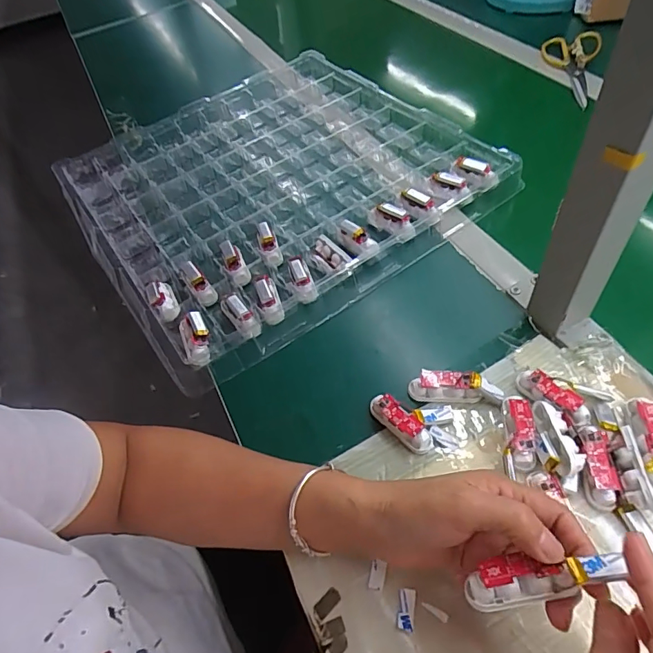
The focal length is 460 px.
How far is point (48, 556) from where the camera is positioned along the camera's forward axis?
249mm

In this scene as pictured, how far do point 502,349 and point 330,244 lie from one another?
21.3cm

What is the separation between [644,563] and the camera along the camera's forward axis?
216mm

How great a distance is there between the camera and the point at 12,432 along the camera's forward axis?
263 millimetres

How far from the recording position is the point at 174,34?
1219 millimetres

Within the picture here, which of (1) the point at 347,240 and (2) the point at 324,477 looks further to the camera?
(1) the point at 347,240

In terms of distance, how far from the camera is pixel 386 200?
554mm

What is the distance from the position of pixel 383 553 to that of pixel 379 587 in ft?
0.131

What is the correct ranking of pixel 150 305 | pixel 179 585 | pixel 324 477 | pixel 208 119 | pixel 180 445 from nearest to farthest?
pixel 324 477
pixel 180 445
pixel 179 585
pixel 150 305
pixel 208 119

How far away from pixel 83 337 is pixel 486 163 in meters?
1.636

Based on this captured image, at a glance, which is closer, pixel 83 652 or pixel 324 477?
pixel 83 652

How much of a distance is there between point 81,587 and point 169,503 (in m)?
0.075

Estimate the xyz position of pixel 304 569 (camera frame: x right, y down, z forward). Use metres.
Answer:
(-0.016, 0.177, 0.335)

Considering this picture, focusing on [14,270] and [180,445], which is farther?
[14,270]

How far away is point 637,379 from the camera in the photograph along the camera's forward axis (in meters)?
0.388

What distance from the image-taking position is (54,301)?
5.659ft

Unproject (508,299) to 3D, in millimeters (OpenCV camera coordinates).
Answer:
(186, -27, 469)

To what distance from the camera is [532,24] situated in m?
0.868

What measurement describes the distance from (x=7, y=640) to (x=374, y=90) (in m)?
0.747

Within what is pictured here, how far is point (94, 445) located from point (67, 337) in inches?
64.11

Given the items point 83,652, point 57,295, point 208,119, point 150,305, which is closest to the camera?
point 83,652

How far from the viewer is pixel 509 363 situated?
420 mm

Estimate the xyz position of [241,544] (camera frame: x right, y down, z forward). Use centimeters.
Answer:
(-6.3, 16.2, 34.0)
